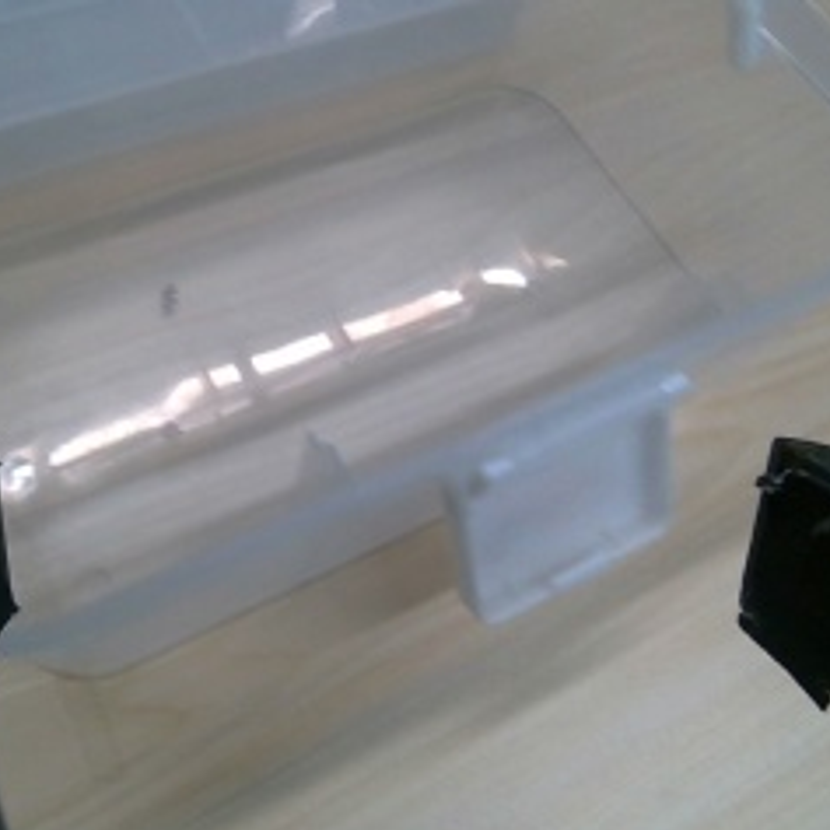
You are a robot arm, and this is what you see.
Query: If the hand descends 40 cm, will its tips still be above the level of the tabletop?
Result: nope
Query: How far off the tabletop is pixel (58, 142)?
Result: It's 0.0 cm up.
